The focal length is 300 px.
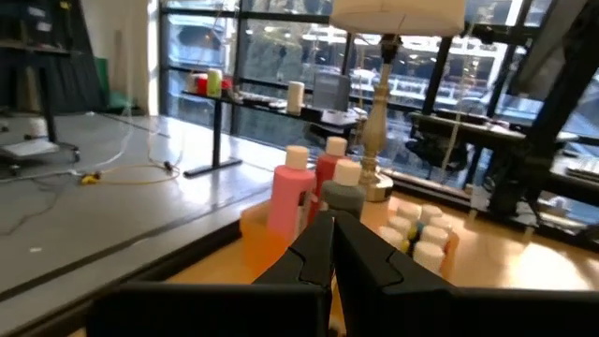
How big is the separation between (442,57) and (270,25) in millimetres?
3252

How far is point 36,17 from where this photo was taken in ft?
7.837

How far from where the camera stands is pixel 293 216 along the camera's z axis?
1.175ft

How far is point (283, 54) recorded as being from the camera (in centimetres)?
396.3

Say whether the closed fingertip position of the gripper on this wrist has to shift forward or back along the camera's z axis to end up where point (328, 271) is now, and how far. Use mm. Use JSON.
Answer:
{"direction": "back", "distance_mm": 45}

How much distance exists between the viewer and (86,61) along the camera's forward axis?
4281 millimetres

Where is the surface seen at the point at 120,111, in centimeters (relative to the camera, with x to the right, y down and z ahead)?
(-286.8, -94.2, 473.7)

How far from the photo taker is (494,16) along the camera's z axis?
2.832 meters

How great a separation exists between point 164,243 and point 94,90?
381.3 cm

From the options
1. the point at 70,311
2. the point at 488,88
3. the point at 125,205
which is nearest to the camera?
the point at 70,311

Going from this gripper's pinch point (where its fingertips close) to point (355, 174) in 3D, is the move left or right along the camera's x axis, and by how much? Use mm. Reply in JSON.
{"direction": "right", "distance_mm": 46}

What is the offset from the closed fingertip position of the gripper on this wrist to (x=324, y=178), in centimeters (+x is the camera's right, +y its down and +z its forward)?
(2.2, -0.9, 33.4)

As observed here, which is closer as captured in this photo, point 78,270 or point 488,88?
point 78,270

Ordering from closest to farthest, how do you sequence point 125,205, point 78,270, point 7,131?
point 78,270, point 125,205, point 7,131

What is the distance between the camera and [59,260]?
1.579 metres

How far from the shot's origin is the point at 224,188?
276.8 centimetres

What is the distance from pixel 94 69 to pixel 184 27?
57.06 inches

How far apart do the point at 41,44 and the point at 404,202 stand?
123.12 inches

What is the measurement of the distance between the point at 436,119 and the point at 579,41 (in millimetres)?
695

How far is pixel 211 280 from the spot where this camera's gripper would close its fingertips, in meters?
0.303

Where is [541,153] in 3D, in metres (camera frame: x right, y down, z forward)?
(0.471, -0.037, 0.591)

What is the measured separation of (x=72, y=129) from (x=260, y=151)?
7.783ft

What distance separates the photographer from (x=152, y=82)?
187.77 inches

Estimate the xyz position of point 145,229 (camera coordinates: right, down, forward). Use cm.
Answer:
(-102.1, 37.9, 196.3)

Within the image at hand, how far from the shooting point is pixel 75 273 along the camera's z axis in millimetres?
1506

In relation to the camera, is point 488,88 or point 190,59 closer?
point 488,88

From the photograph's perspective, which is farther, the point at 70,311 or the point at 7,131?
the point at 7,131
